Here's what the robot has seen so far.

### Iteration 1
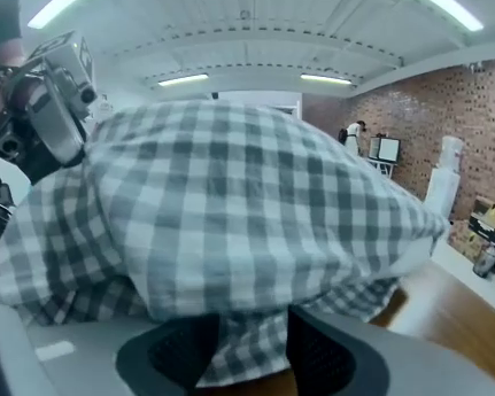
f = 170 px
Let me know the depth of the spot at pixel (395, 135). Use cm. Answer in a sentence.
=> Its depth is about 277 centimeters.
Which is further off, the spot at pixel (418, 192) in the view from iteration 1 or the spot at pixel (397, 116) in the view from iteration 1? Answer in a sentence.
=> The spot at pixel (397, 116) in the view from iteration 1 is further away.
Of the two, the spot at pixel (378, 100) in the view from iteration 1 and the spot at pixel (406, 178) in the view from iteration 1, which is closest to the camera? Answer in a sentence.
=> The spot at pixel (406, 178) in the view from iteration 1 is closer to the camera.

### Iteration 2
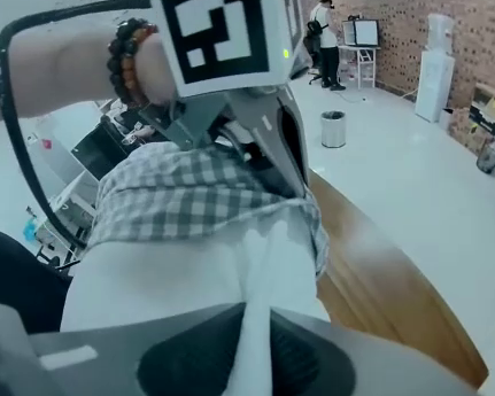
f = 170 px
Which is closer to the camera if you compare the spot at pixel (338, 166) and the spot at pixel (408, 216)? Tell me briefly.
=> the spot at pixel (408, 216)
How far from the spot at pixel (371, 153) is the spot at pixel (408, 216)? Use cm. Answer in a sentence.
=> I get 77 centimeters.
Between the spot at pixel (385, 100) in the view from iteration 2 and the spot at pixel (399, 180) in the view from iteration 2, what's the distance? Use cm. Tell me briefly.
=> About 191 centimeters apart.
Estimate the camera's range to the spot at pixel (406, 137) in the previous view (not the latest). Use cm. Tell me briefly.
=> Approximately 247 centimeters.
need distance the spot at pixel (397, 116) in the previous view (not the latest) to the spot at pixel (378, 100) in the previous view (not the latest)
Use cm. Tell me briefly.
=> Around 78 centimeters.
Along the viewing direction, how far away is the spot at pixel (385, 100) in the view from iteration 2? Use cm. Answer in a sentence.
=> It's roughly 210 centimeters from the lens.
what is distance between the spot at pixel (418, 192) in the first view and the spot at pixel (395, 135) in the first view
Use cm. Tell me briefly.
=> Around 128 centimeters, point to point.
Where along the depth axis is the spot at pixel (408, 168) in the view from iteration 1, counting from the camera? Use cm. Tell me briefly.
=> 250 centimeters.
